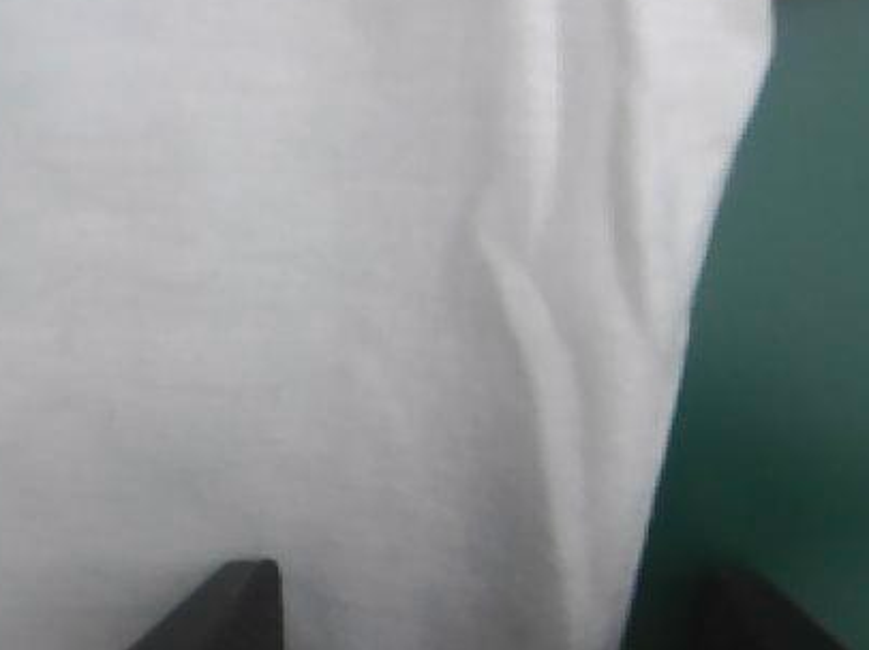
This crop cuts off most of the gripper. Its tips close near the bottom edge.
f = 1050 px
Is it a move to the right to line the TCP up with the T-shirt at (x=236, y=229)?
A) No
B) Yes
A

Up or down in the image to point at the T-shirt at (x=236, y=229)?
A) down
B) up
B

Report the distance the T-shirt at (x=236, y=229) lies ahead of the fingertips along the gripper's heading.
1.2cm

